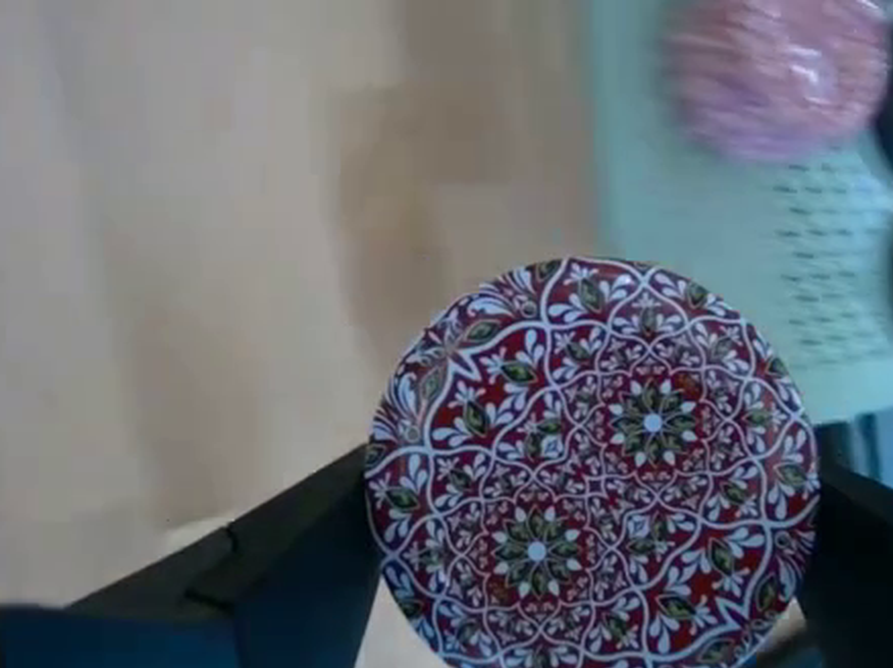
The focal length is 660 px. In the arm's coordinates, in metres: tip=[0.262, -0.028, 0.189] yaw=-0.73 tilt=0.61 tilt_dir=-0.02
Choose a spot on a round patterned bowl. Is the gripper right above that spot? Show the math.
Round patterned bowl: pixel (594, 451)
Where the gripper would land: (589, 474)
Error right in the image ≈ -0.010 m
Error up in the image ≈ 0.006 m
Image right, in the arm's axes = (cos(yaw), sin(yaw)) = (cos(-0.73), sin(-0.73)) = (0.745, -0.667)
Image up, in the arm's axes = (-sin(yaw), cos(yaw)) = (0.667, 0.745)
Move = error right * image right + error up * image up = -0.010 * (0.745, -0.667) + 0.006 * (0.667, 0.745) = (-0.003, 0.011) m
Target = tip + move = (0.262, -0.028) + (-0.003, 0.011) = (0.259, -0.017) m
Length of the move = sqrt((-0.003)^2 + 0.011^2) = 0.011 m
Lined up (within 0.02 m)? 0.011 < 0.02, so yes
